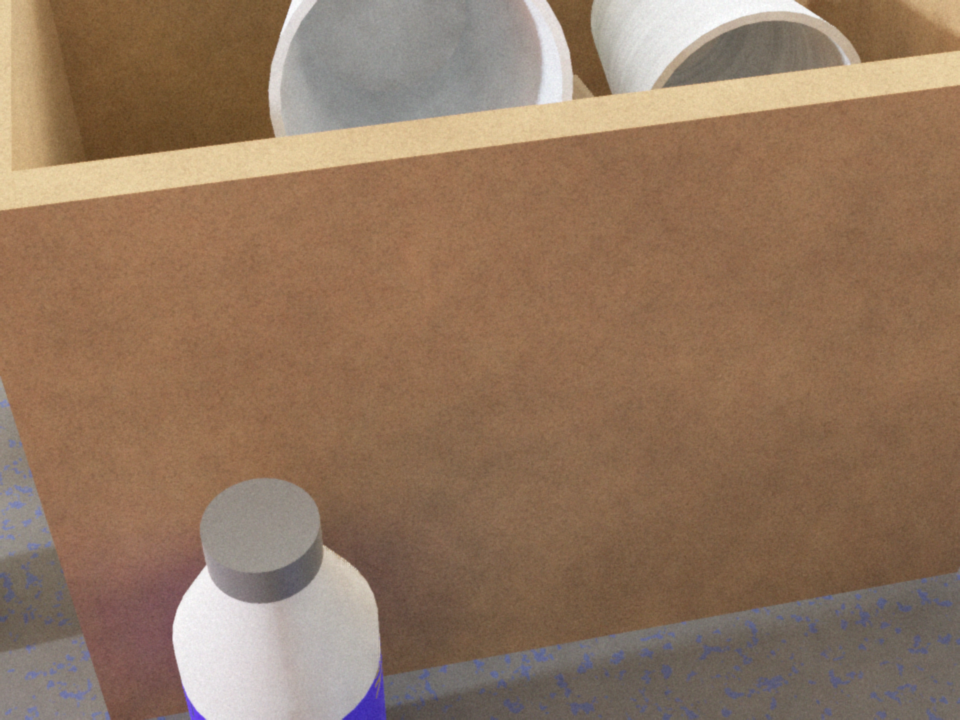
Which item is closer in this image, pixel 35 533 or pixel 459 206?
pixel 459 206

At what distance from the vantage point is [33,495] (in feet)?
1.882

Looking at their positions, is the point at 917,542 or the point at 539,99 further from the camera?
the point at 917,542

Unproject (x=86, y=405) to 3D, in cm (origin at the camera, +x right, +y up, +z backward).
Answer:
(-10.3, -1.2, -39.9)

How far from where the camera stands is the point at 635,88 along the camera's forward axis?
0.452 metres

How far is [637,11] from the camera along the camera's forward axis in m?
0.471

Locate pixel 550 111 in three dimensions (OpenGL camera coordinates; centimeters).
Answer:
(1.7, 6.1, -37.7)

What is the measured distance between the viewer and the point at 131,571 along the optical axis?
451 millimetres

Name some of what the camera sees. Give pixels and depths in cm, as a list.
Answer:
- bottle (276, 616): 38.8 cm

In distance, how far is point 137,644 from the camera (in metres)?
0.477

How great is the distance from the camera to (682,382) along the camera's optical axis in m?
0.444

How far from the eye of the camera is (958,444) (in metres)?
0.495

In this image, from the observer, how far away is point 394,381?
0.418 metres

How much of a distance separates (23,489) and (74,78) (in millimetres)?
155

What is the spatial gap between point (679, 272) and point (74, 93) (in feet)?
0.828

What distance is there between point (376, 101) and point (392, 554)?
149mm

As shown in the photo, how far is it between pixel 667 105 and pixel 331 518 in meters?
0.161

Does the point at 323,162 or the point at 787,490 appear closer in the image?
the point at 323,162
